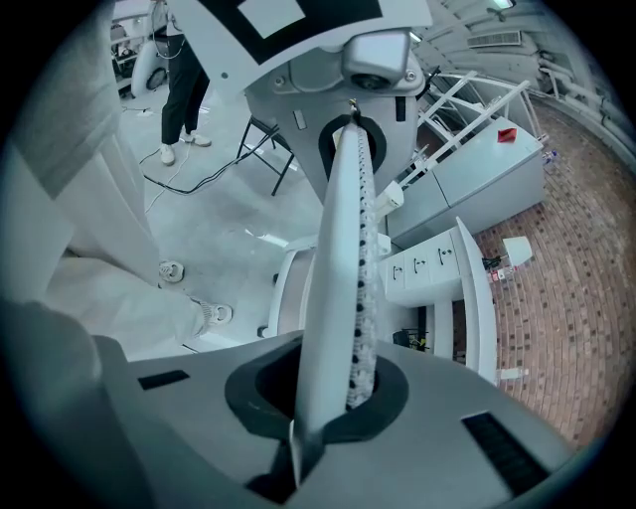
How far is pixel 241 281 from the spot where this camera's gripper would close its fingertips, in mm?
797

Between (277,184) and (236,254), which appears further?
(277,184)

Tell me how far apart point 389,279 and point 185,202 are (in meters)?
1.573

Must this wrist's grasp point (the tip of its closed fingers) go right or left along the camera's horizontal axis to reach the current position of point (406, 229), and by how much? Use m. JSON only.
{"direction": "right", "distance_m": 0.806}

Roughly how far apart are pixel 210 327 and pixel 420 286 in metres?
1.244

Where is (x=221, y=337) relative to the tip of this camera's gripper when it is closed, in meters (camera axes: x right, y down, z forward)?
(-0.504, 0.369, 0.519)

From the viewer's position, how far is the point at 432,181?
3.563 feet

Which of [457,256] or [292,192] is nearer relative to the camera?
[457,256]

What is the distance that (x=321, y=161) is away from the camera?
11.6 cm

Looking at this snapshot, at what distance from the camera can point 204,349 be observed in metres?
0.565

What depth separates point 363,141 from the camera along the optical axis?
9.1 centimetres

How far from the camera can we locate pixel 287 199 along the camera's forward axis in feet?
3.542

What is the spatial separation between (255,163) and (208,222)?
639 millimetres

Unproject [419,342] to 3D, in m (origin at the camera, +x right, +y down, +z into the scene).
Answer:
(0.951, 0.841, 1.164)

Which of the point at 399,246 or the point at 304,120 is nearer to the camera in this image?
the point at 304,120

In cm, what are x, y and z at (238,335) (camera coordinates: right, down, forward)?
(-43.2, 41.9, 66.7)

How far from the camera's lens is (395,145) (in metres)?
0.099

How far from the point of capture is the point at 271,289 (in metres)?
0.827

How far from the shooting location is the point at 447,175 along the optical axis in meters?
0.944

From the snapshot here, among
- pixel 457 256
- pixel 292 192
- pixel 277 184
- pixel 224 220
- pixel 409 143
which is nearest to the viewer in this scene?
pixel 409 143

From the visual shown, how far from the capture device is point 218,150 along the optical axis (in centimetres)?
94.7

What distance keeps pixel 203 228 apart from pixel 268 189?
0.537 meters

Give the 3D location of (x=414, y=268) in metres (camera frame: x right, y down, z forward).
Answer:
(0.652, 0.096, 0.938)

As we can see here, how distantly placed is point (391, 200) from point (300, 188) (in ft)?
2.425

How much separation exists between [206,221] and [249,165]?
58.8cm

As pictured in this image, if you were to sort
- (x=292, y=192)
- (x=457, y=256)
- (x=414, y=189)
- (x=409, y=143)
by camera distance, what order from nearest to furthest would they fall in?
(x=409, y=143)
(x=457, y=256)
(x=292, y=192)
(x=414, y=189)

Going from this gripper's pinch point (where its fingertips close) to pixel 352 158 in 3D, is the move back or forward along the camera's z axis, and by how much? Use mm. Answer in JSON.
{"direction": "back", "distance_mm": 24}
